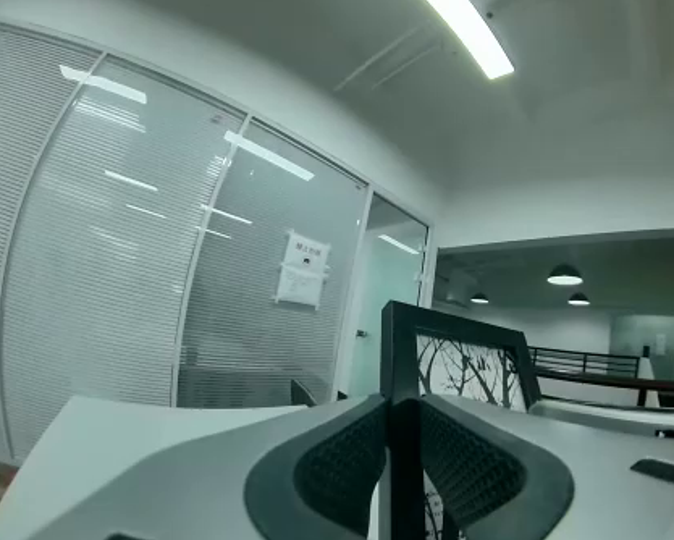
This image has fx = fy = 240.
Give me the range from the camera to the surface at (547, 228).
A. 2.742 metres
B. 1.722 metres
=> B
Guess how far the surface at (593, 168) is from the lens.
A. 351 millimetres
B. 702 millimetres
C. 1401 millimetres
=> C
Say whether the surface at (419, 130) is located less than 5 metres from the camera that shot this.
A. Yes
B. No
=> A
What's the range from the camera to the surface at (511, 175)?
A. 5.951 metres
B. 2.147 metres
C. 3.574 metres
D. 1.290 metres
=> B
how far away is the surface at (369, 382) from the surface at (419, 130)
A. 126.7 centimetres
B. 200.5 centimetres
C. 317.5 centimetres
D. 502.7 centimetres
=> C
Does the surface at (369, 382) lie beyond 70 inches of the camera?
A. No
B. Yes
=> B
